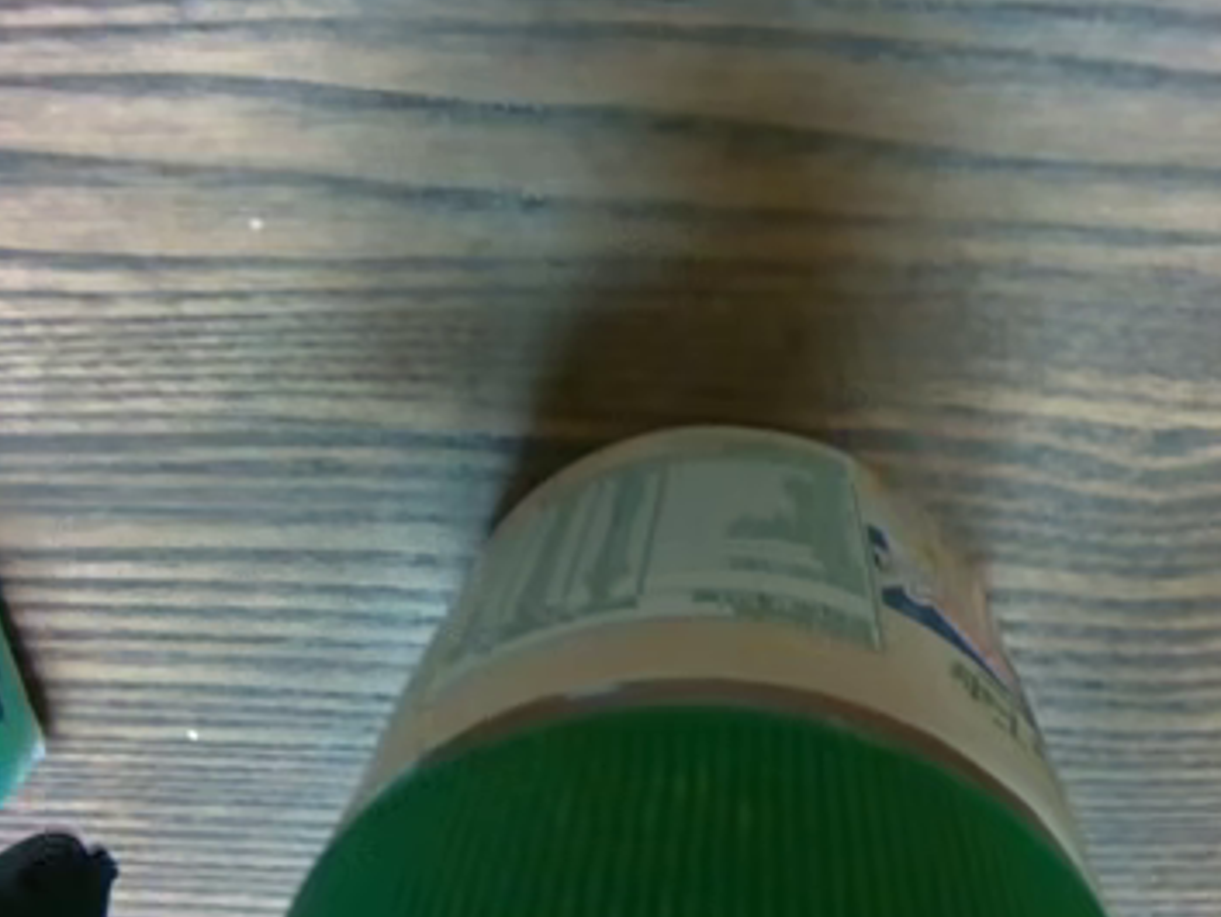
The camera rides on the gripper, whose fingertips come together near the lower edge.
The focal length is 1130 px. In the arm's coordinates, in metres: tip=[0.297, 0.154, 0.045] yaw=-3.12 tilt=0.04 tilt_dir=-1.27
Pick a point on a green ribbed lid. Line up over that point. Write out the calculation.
Green ribbed lid: pixel (676, 908)
Spot straight below the gripper: (704, 603)
Gap right in the image: about 0.000 m
Gap up in the image: about 0.024 m (measured parallel to the ground, though from here the point appears below the landing spot)
Image right, in the arm's axes = (cos(yaw), sin(yaw)) = (cos(-3.12), sin(-3.12)) = (-1.000, -0.022)
Image up, in the arm's axes = (-sin(yaw), cos(yaw)) = (0.022, -1.000)
Move = gap right * image right + gap up * image up = 0.000 * (-1.000, -0.022) + 0.024 * (0.022, -1.000) = (0.001, -0.024) m
Target = tip + move = (0.297, 0.154) + (0.001, -0.024) = (0.298, 0.130) m
Length of the move = sqrt(0.001^2 + (-0.024)^2) = 0.024 m
Lined up before the move (within 0.02 m)? 0.024 >= 0.02, so no
